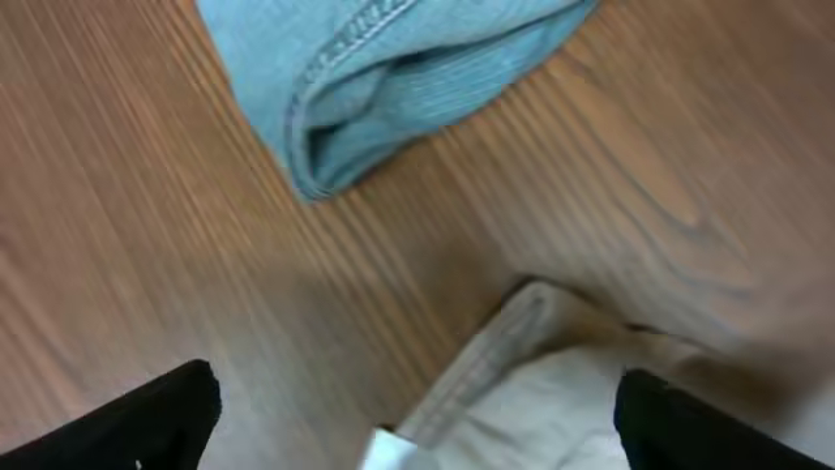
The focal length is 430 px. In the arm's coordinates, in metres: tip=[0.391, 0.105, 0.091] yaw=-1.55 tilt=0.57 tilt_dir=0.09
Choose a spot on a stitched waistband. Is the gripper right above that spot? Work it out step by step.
Stitched waistband: pixel (476, 359)
Where the gripper would land: (425, 334)
Offset right in the image ≈ 0.023 m
Offset up in the image ≈ -0.011 m
Image right, in the arm's axes = (cos(yaw), sin(yaw)) = (cos(-1.55), sin(-1.55)) = (0.021, -1.000)
Image up, in the arm's axes = (-sin(yaw), cos(yaw)) = (1.000, 0.021)
Move = offset right × image right + offset up × image up = 0.023 × (0.021, -1.000) + (-0.011) × (1.000, 0.021) = (-0.011, -0.023) m
Goal = tip + move = (0.391, 0.105) + (-0.011, -0.023) = (0.380, 0.082) m
Length of the move = √((-0.011)² + (-0.023)²) = 0.025 m
Lined up (within 0.02 m)? 0.025 ≥ 0.02, so no
